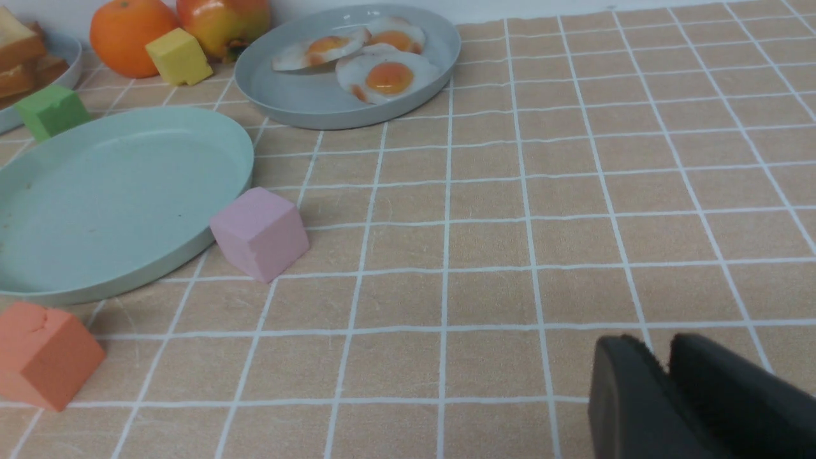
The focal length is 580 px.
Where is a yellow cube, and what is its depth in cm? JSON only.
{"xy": [174, 50], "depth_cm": 48.3}
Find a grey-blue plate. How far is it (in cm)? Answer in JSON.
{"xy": [301, 97], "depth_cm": 46.8}
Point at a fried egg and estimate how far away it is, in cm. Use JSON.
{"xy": [310, 53], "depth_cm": 49.1}
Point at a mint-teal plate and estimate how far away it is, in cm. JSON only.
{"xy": [115, 192], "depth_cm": 39.9}
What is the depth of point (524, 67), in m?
0.47
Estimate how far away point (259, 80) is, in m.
0.49
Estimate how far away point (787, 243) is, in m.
0.31
